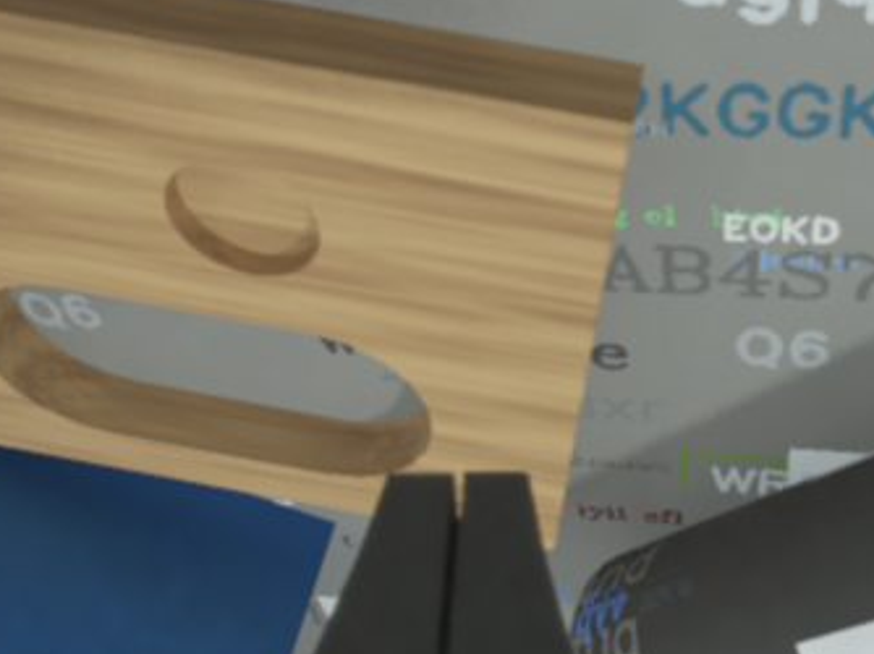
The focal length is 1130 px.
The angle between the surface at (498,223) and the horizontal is 0°.
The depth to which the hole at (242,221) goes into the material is 0.6 centimetres.
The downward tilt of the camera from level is 39°.
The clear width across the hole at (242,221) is 2.9 centimetres.
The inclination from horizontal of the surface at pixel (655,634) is 75°.
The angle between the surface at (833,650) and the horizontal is 53°.
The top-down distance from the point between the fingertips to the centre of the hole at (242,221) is 7.0 centimetres.
